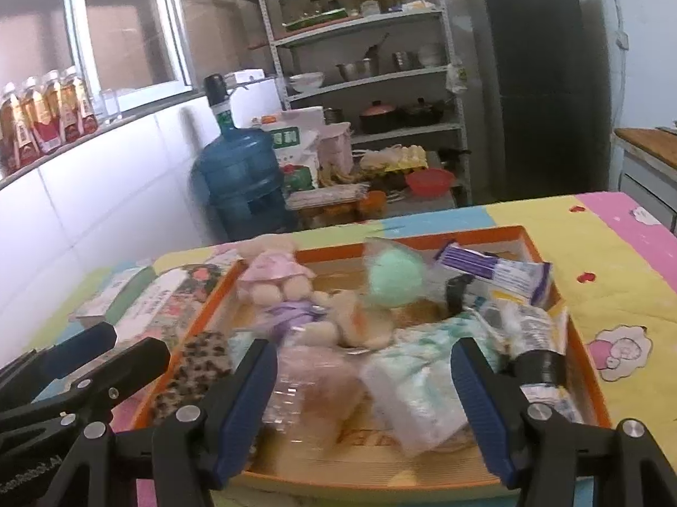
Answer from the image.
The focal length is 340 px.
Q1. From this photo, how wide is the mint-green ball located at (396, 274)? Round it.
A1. approx. 4 centimeters

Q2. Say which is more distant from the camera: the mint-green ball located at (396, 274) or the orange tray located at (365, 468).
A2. the mint-green ball

